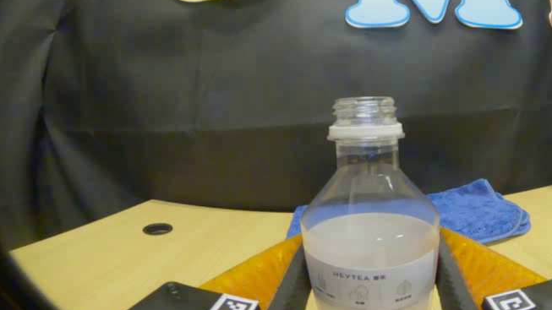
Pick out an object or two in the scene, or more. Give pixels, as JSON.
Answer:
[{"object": "clear water bottle", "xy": [370, 263]}]

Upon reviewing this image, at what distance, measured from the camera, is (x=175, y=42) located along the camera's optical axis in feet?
1.66

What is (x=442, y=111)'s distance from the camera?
0.40 m

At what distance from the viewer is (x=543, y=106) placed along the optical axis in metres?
0.34

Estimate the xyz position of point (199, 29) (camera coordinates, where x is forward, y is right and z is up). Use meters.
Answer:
(0.488, -0.176, 0.273)

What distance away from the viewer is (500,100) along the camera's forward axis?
1.194 ft

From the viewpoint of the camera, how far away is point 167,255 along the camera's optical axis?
366mm

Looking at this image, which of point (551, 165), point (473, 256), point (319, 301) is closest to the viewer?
point (473, 256)

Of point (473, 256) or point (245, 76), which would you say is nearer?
point (473, 256)

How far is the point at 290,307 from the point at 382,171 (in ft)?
0.24

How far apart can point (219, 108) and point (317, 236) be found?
1.429ft

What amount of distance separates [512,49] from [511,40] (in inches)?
0.86

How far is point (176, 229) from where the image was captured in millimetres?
467

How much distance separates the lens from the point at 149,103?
540 millimetres

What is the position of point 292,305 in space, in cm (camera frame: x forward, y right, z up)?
(9.0, 0.0, -6.6)

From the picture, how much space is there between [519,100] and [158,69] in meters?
0.76

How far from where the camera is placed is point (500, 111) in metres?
0.37

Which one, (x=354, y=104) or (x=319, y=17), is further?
(x=319, y=17)
